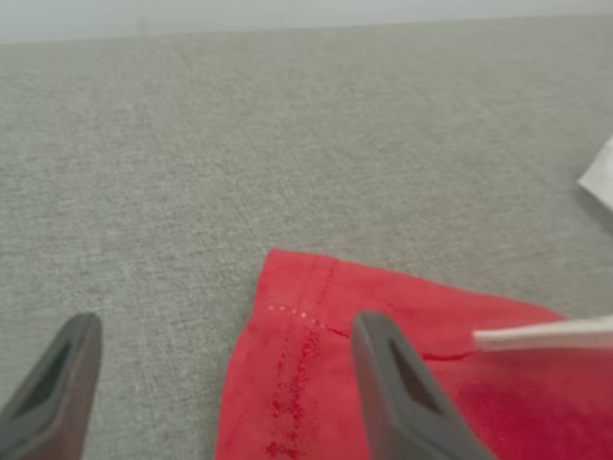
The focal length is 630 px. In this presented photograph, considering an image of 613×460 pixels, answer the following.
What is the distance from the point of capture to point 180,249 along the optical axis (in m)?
0.182

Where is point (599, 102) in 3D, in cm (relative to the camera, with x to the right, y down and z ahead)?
(12.8, -5.5, 30.4)

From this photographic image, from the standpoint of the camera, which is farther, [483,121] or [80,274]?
[483,121]

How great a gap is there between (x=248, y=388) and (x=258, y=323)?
2.1 cm

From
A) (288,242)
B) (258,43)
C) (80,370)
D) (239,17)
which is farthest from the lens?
(239,17)

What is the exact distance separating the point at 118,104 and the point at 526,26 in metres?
0.246

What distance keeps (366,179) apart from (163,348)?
0.336ft

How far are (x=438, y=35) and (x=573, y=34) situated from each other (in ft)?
0.268

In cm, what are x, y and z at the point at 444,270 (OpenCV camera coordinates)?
(4.1, 1.3, 19.6)

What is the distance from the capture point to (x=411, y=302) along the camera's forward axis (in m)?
0.179

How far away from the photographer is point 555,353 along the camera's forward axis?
0.147 metres

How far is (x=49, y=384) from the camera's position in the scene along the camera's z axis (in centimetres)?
8.7

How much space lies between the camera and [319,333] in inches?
6.47

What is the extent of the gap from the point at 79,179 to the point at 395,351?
5.45 inches

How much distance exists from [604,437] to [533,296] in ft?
0.220

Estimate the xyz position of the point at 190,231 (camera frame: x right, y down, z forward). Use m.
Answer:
(-0.035, 0.001, 0.189)

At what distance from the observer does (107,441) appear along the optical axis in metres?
0.133

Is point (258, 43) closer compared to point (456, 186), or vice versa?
point (456, 186)

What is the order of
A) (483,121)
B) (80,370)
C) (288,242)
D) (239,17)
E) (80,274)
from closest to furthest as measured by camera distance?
(80,370)
(80,274)
(288,242)
(483,121)
(239,17)

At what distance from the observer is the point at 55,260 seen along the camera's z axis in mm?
170

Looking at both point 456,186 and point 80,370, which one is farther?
point 456,186

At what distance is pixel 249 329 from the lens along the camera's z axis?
16.1cm

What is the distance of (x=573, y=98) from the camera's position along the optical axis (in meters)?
0.304
